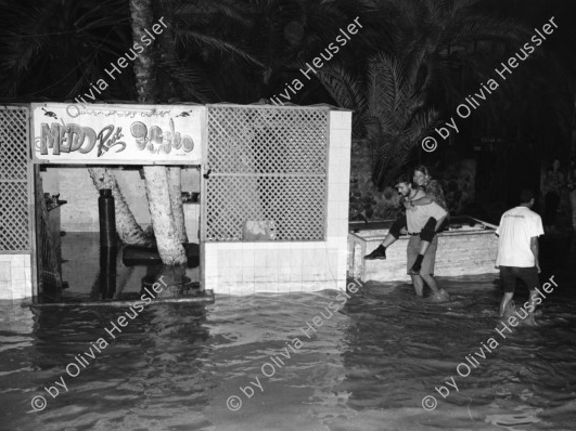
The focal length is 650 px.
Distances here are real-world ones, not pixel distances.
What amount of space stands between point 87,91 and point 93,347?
7597mm

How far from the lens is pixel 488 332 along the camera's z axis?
311 inches

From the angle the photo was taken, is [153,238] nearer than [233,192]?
No

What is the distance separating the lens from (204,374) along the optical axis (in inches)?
260

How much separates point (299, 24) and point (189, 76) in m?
3.69

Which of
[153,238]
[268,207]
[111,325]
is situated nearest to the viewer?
[111,325]

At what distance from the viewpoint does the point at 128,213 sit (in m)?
13.4

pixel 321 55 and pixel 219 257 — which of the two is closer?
pixel 219 257

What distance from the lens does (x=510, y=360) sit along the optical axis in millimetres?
7017

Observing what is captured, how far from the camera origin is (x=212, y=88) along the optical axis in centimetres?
1361

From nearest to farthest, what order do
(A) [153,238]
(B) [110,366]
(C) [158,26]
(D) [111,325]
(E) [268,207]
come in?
(B) [110,366]
(D) [111,325]
(E) [268,207]
(C) [158,26]
(A) [153,238]

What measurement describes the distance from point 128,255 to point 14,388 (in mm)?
5991

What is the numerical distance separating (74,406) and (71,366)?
1.00m

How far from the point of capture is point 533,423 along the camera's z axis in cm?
556

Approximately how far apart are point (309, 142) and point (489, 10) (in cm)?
1344

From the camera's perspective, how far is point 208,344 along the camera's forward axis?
294 inches

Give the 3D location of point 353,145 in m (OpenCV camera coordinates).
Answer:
(1.47, -1.58, 14.69)

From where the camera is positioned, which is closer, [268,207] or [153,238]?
[268,207]

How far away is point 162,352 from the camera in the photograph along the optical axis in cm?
719

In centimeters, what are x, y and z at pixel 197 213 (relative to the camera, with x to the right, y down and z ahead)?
(-202, -4, 1464)

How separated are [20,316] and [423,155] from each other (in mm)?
12504

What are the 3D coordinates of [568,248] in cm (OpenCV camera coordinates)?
(578, 68, 1334)

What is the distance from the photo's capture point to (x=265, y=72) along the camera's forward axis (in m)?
14.3
